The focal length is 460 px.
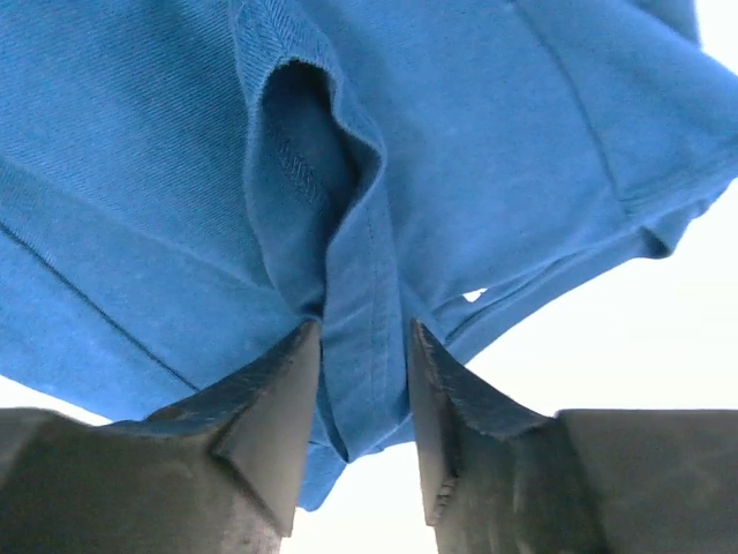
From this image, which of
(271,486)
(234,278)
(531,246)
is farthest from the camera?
(531,246)

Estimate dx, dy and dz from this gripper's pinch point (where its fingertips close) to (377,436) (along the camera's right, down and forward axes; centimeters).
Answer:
(0.5, 4.7, 3.3)

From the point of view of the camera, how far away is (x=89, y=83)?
93mm

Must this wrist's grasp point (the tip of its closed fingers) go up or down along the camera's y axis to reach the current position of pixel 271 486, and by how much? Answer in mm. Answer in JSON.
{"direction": "down", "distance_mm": 22}

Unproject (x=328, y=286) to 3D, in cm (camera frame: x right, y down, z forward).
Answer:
(-1.5, 0.4, 13.9)

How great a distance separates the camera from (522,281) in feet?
0.659

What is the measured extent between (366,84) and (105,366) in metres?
0.120

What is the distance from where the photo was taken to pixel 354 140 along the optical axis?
0.415 ft

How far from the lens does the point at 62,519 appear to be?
0.118 feet

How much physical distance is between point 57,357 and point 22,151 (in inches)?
3.00

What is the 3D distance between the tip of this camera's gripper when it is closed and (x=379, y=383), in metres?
0.032

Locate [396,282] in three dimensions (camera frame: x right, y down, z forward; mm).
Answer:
(6, 3, 156)

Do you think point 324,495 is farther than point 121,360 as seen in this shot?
Yes

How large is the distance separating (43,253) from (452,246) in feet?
0.428

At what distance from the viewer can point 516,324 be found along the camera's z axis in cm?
22.3

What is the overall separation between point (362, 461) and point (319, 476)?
0.068 metres

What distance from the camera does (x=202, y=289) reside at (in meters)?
0.144

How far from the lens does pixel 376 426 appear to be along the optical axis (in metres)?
0.180

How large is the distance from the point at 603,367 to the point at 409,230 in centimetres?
18.7

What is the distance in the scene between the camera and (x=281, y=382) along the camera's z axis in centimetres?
9.5

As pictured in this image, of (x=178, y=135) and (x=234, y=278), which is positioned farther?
(x=234, y=278)

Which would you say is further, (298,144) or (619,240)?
(619,240)

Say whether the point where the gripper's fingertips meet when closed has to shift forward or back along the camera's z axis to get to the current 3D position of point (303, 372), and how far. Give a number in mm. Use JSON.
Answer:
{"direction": "back", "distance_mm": 30}

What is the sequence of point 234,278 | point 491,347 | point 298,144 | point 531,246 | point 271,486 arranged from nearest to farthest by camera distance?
point 271,486, point 298,144, point 234,278, point 531,246, point 491,347

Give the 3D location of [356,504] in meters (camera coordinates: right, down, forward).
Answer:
(-0.014, 0.148, 0.291)

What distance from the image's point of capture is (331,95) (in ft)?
0.374

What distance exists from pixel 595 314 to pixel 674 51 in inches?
5.54
